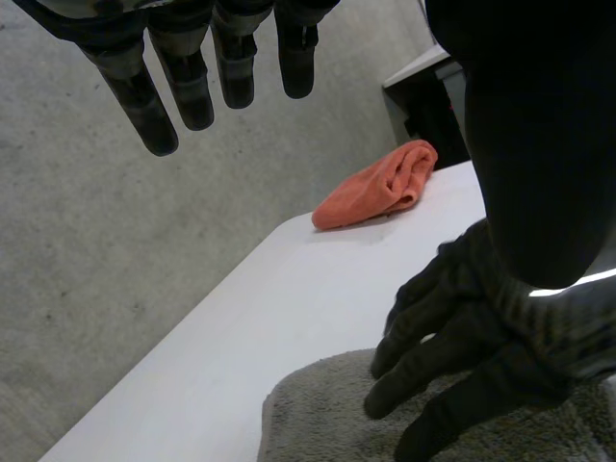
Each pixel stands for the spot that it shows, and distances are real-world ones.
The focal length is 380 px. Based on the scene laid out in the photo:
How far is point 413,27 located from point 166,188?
191.9 centimetres

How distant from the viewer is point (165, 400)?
0.48 m

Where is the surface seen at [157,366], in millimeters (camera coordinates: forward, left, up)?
(596, 240, -210)

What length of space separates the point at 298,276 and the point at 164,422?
0.28 meters

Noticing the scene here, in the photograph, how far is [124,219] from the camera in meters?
0.68

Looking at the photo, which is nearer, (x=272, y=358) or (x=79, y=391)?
(x=272, y=358)

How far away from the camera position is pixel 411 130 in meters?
1.87

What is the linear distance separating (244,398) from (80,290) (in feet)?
1.22

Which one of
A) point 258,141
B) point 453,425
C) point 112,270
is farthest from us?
point 258,141

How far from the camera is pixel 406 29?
2101 millimetres

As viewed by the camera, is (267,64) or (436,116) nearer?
(267,64)

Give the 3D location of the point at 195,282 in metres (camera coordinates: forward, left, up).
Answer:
(0.771, 0.231, -0.099)

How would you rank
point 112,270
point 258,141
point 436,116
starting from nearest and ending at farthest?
point 112,270
point 258,141
point 436,116

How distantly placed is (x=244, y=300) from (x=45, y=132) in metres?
0.43

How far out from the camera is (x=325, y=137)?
1252mm

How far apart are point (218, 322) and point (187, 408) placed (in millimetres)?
189

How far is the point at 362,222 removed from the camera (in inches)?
27.01

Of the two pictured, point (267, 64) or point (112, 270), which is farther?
point (267, 64)

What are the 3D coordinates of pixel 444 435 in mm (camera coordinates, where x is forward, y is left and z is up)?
(175, -63, -94)

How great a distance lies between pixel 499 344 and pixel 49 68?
776 mm

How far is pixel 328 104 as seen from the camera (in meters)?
1.30

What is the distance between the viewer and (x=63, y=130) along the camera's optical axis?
2.072 feet

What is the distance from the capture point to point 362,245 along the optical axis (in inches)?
23.60
